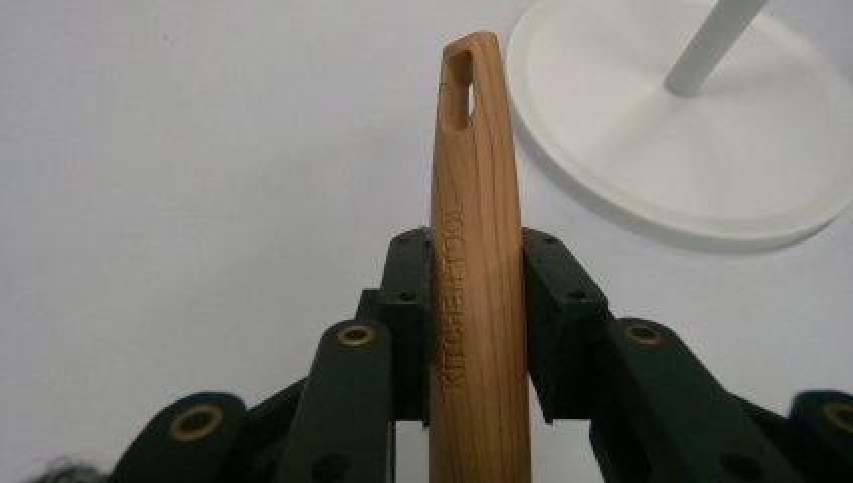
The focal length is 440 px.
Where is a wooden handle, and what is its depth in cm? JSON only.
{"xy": [477, 363], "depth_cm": 8.4}
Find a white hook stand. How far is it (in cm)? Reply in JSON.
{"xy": [703, 155], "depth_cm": 22.8}
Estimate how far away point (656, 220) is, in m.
0.206
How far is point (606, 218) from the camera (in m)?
0.215
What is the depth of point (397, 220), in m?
0.208
